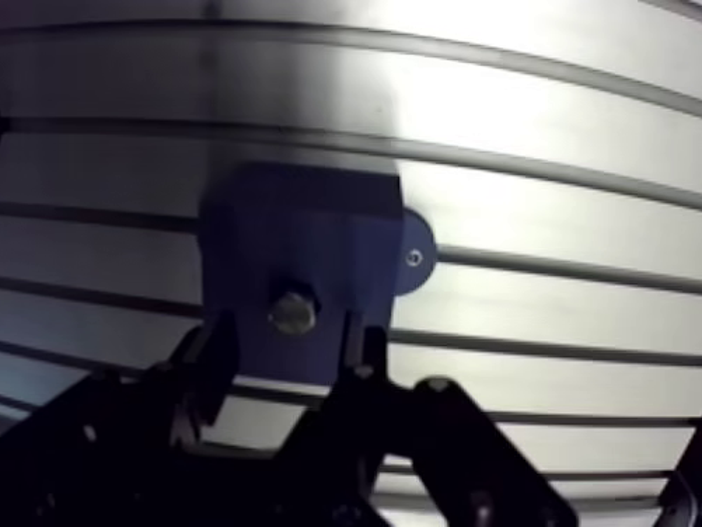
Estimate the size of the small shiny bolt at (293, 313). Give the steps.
Real size ≈ 1.7 cm
Endpoints: (278, 298), (310, 330)
Size in pixels = √((310 − 278)² + (330 − 298)²) = 45 px
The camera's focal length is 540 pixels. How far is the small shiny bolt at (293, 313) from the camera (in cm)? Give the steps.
Depth = focal length × real size / size in pixels = 540 × 1.7 / 45 = 20.4 cm
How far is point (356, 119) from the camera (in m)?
0.240
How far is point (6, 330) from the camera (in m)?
0.289
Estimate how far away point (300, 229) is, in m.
0.190
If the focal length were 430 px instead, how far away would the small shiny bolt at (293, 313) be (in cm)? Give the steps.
Depth = focal length × real size / size in pixels = 430 × 1.7 / 45 = 16.2 cm
